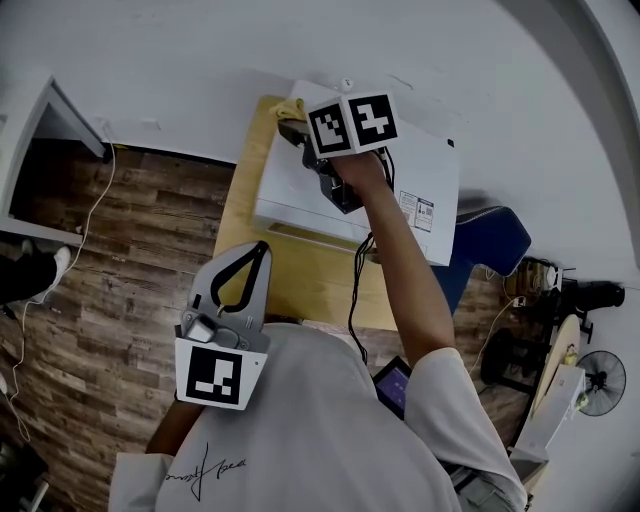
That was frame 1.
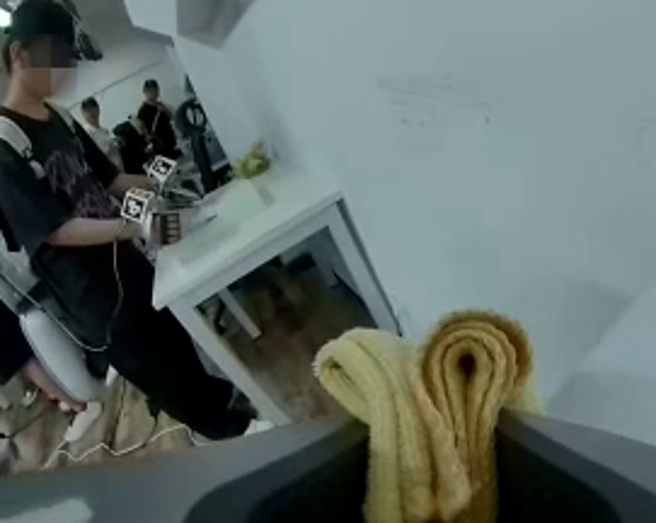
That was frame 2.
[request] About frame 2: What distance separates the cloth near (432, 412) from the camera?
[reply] 0.093 m.
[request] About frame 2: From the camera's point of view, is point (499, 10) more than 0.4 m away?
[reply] No.
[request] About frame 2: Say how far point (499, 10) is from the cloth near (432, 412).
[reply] 0.343 m.
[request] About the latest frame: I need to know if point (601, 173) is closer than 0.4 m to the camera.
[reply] Yes.
